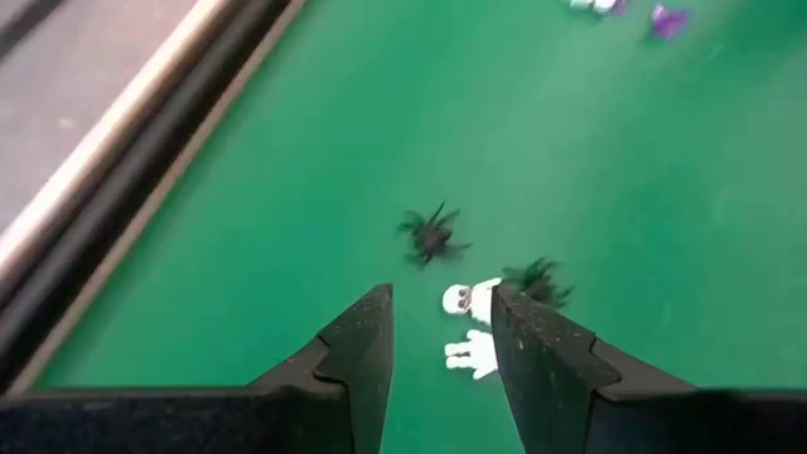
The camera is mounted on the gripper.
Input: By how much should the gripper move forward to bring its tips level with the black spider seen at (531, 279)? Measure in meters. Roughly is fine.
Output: 0.08 m
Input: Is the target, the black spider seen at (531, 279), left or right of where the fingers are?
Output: right
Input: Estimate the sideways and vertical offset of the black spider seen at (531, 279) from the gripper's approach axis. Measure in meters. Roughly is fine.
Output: 0.05 m to the right and 0.03 m down
